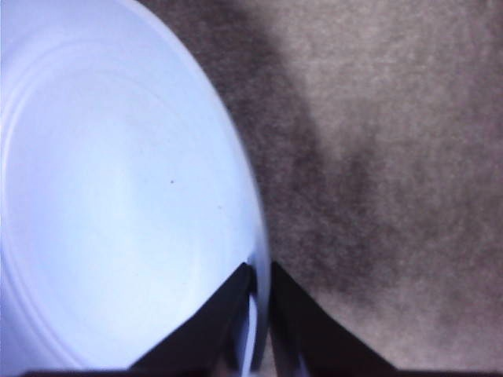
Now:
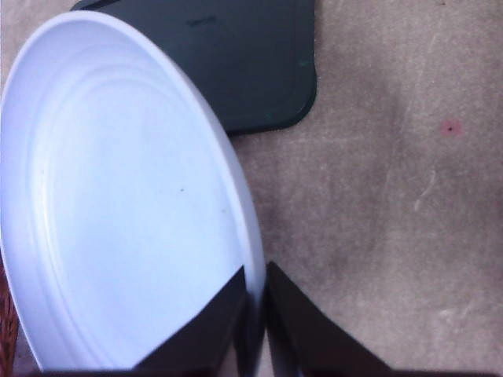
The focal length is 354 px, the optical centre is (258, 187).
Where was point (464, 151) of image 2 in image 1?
out of view
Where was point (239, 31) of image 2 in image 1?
out of view
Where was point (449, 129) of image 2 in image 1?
out of view
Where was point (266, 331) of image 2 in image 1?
on the gripper
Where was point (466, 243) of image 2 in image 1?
out of view
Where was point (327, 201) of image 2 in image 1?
[479, 64]
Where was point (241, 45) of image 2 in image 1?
out of view
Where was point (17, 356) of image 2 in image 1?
out of view
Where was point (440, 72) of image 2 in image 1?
out of view
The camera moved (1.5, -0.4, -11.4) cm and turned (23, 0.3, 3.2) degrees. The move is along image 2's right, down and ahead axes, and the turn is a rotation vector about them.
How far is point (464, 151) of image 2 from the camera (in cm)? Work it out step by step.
Match in image 1: out of view, so can't triangulate
Depth by eye ≈ 18.5 cm
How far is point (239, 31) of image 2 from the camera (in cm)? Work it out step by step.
Match in image 1: out of view, so can't triangulate
Depth by eye ≈ 26.3 cm
